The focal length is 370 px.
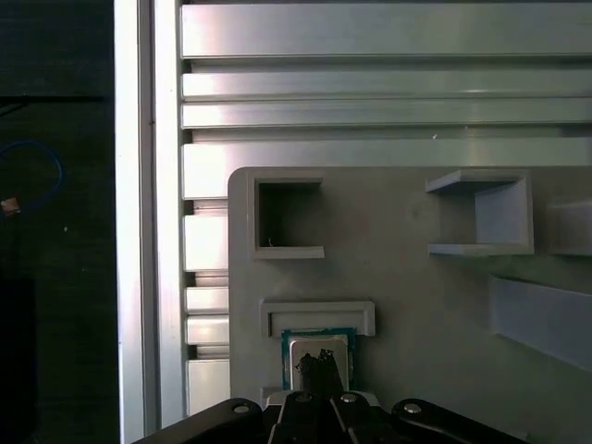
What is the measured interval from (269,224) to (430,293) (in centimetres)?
9.5

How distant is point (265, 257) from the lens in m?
0.16

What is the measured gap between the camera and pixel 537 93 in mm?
211

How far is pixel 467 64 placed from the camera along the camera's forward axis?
212mm

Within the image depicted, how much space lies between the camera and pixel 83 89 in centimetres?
106.1

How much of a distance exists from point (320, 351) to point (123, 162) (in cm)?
14.8

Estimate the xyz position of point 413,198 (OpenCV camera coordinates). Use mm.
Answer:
(64, -15, 200)

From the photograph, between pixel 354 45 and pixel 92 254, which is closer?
pixel 354 45

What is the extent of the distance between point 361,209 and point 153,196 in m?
0.12

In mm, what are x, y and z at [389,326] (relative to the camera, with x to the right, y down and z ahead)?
(51, 54, 197)

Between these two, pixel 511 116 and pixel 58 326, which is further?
pixel 58 326

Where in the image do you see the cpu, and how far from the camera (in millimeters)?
[314, 345], 181 millimeters

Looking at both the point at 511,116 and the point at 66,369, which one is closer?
the point at 511,116

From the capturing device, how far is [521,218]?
16.2 centimetres

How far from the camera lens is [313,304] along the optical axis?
0.617 feet

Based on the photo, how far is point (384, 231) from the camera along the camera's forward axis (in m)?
0.20

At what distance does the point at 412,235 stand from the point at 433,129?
0.209 feet

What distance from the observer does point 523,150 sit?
0.21m
